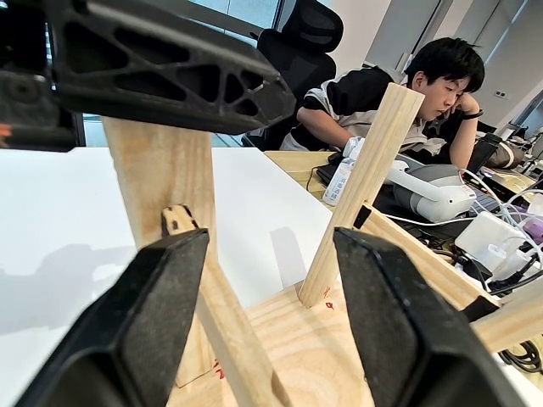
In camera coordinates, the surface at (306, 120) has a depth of 96.1 cm.
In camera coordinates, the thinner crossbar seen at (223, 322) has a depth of 9.5 cm.
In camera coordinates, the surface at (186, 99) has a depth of 6.9 cm.
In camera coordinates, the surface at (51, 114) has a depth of 6.4 cm.
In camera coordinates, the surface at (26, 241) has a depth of 26.4 cm.
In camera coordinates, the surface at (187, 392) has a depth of 17.7 cm.
